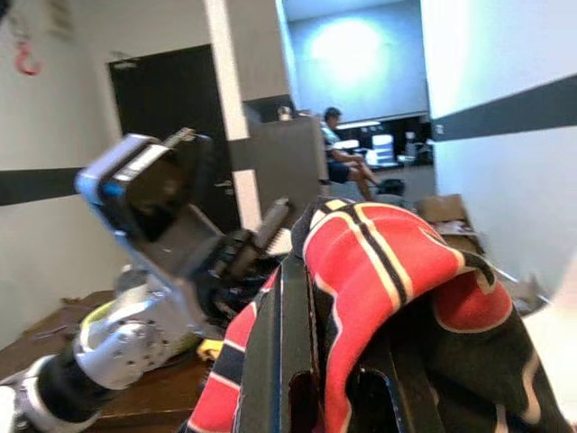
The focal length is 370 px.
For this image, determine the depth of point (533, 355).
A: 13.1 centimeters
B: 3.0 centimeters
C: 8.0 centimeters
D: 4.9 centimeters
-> C: 8.0 centimeters
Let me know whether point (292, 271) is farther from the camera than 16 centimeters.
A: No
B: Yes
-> A: No
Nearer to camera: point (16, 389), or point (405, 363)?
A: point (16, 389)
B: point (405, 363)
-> B: point (405, 363)
